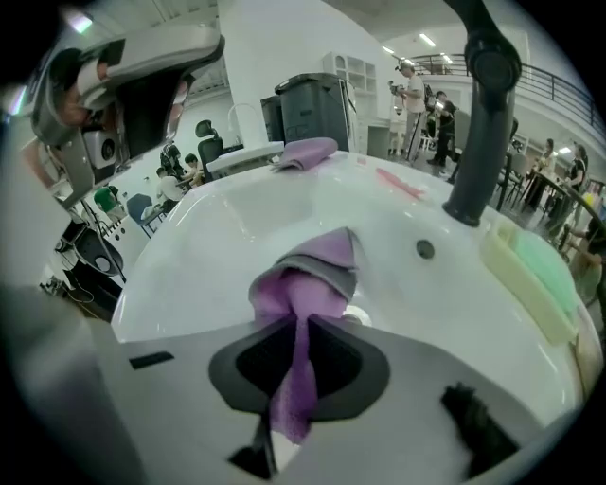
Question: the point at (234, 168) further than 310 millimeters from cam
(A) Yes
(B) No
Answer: A

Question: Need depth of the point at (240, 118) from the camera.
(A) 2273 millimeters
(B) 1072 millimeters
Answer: B

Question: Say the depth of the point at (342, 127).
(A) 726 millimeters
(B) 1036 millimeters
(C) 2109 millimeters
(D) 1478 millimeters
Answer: B

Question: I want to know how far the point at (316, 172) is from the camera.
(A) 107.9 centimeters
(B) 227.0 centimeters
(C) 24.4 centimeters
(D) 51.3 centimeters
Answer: C

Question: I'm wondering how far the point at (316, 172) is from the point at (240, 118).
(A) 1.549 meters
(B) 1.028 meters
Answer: A

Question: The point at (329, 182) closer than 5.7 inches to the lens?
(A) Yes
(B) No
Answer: B

